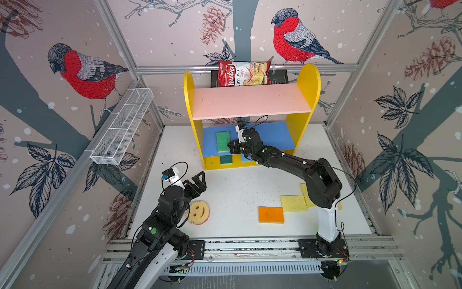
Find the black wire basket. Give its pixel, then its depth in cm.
(277, 76), 95.0 cm
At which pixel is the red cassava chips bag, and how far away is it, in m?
(231, 74), 0.883 m
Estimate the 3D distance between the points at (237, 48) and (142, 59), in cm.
50.4
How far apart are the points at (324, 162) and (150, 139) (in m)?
1.056
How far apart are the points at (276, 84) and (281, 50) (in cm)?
20.5
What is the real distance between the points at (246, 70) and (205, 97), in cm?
26.0
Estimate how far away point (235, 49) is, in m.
0.903
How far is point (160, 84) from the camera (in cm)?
102.0
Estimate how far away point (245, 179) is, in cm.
96.6
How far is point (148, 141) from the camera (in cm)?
117.4
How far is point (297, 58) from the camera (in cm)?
93.9
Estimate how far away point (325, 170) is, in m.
0.536
